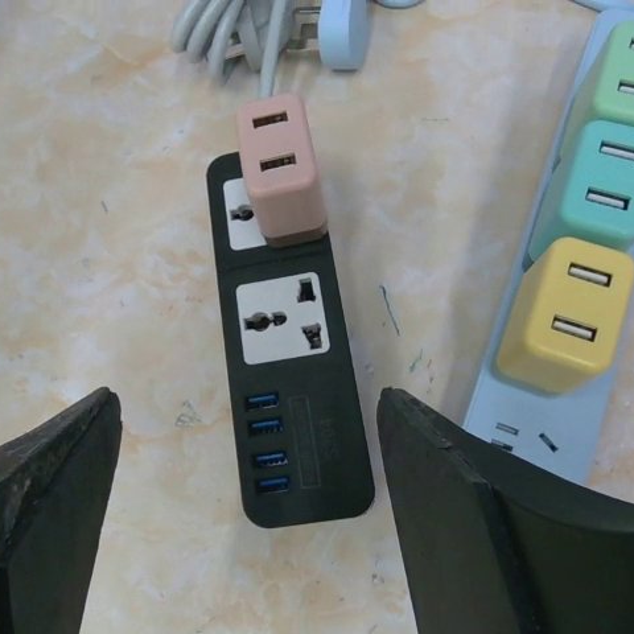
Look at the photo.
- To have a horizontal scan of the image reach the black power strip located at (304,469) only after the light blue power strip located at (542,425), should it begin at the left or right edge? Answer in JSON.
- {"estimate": "right"}
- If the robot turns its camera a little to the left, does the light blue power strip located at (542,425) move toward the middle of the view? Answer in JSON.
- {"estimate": "no"}
